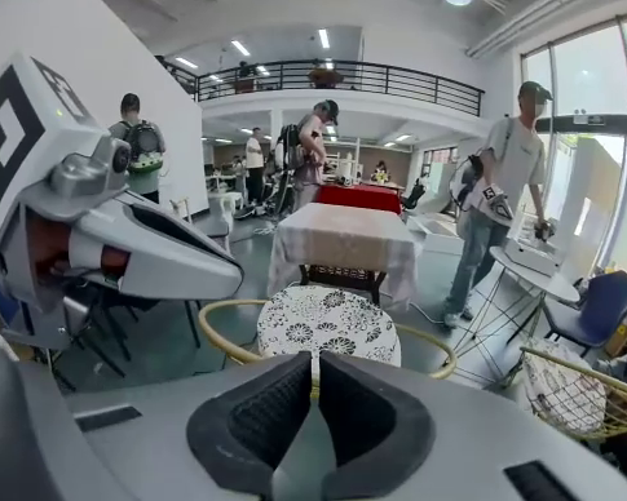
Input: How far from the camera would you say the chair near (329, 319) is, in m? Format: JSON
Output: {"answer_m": 0.622}
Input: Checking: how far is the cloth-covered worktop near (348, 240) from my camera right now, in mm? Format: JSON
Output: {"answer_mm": 821}
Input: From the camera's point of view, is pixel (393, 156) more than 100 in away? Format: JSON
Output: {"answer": true}
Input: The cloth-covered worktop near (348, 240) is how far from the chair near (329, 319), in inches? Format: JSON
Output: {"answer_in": 13.8}
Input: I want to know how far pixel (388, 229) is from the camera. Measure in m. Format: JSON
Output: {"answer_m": 0.907}
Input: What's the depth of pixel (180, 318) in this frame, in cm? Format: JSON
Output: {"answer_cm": 106.9}
